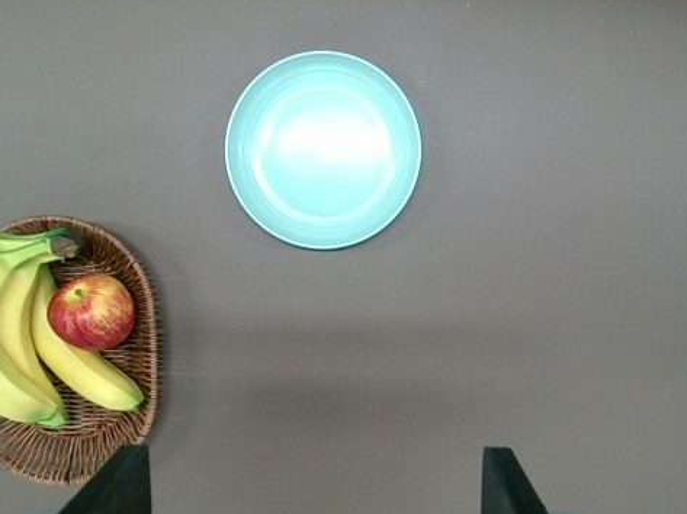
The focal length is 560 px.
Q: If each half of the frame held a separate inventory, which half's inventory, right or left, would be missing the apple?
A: right
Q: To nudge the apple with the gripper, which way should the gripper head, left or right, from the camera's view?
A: left
